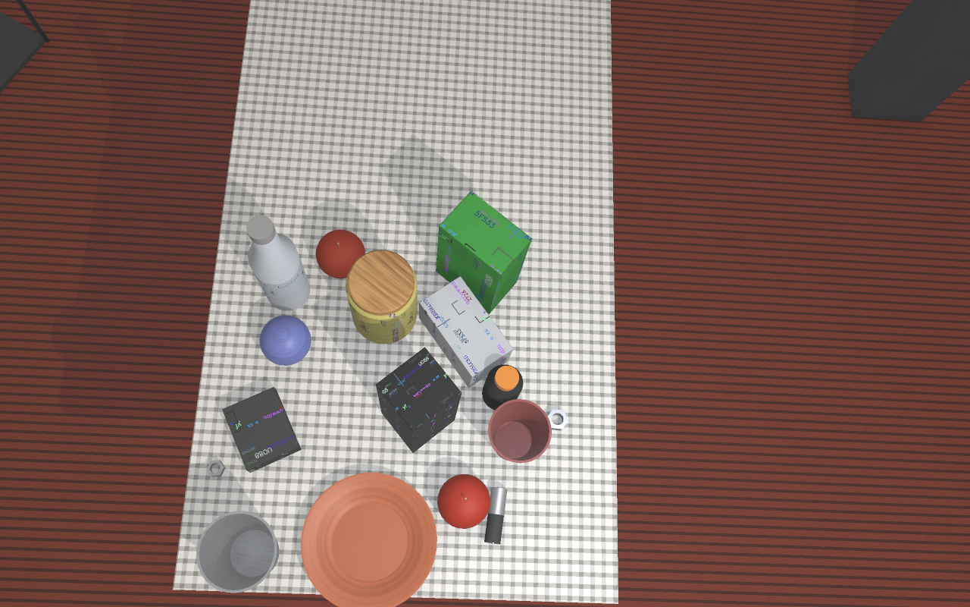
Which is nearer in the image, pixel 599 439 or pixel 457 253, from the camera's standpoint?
pixel 457 253

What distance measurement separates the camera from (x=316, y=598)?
1733 millimetres

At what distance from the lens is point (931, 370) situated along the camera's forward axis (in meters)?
1.977

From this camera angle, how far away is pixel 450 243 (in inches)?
42.76

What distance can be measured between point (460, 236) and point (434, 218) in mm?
198

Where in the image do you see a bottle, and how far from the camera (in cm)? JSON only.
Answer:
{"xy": [502, 385], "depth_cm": 108.0}

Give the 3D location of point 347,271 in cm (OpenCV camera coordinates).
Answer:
(-18.6, -4.3, 117.1)

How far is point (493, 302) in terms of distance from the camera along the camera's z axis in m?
1.169

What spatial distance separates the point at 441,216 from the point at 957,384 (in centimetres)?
138.1

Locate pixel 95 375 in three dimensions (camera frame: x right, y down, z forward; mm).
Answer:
(-822, 153, 1828)

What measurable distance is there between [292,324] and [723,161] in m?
1.326

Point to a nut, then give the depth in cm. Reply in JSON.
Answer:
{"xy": [563, 418], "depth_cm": 116.6}

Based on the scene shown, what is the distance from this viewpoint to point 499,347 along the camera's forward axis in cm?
112.5

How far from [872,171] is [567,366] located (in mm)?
1305

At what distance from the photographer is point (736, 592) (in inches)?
70.82

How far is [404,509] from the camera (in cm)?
111.9

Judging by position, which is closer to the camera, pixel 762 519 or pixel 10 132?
pixel 762 519

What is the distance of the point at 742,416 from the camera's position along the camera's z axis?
6.270ft

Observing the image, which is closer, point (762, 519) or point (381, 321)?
point (381, 321)
